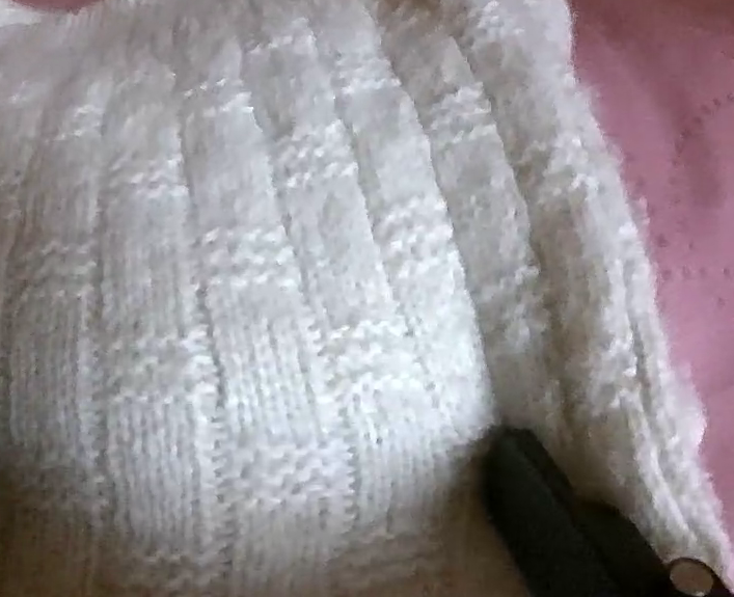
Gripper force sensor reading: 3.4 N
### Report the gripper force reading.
3.4 N

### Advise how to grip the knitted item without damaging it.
Pinch a thick fold gently and avoid snagging or pulling the loose stitches.

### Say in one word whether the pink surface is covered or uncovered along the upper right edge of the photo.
Uncovered

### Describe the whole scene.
A white knitted item with a textured pattern of columns and raised bands fills most of the view. It lies on a pink surface, part of which shows on the right. A dark gripper part reaches in from the lower right.

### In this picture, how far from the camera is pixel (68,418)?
9.8 centimeters

